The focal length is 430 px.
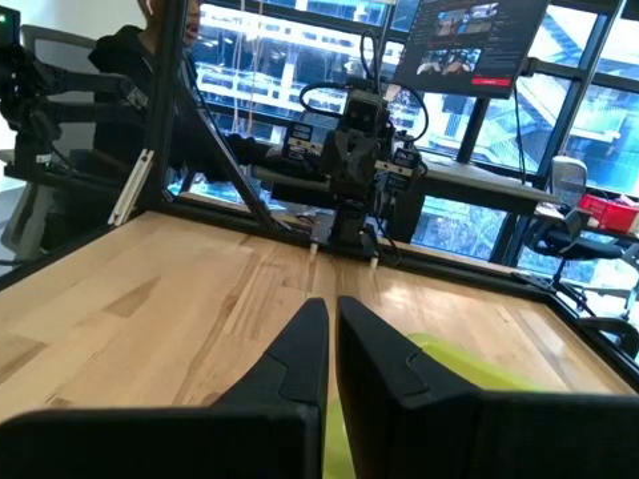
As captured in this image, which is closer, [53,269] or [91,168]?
[53,269]

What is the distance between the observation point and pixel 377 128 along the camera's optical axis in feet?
1.995

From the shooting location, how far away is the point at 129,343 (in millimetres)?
391

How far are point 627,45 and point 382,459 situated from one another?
419.4 centimetres

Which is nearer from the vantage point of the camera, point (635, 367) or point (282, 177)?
point (635, 367)

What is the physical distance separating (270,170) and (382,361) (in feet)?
3.042

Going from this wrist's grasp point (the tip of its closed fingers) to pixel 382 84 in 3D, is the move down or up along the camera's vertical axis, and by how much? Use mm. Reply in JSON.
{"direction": "up", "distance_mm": 250}

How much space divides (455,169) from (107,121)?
2.907ft

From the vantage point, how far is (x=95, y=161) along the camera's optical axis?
77.6 cm

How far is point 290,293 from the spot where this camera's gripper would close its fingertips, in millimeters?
471

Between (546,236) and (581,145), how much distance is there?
1155 millimetres

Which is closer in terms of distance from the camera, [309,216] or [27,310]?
[27,310]

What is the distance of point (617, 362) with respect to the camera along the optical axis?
59.2 cm

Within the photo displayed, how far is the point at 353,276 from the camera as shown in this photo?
69.2 cm

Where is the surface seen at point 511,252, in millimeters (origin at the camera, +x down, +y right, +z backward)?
(77, 1163, -2747)

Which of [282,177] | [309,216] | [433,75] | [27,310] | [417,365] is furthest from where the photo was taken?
[433,75]

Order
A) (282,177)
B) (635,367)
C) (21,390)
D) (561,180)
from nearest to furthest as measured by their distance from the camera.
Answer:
(21,390)
(635,367)
(282,177)
(561,180)

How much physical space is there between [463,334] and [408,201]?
1.679 ft

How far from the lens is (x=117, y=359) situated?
36.5 centimetres

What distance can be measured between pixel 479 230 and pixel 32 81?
2.730 metres

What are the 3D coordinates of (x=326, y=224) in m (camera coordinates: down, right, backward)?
(-0.029, 0.012, -0.844)

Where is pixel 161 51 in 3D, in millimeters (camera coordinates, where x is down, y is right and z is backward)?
(-302, -253, -679)

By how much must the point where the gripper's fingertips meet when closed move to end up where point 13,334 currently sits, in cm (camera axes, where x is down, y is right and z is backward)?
(6.4, -27.0, -24.8)

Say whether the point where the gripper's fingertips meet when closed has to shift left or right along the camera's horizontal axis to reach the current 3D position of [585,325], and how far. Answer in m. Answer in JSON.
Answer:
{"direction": "right", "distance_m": 0.390}

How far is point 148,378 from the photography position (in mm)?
355

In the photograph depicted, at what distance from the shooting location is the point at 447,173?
1.087 meters

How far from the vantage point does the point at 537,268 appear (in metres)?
3.192
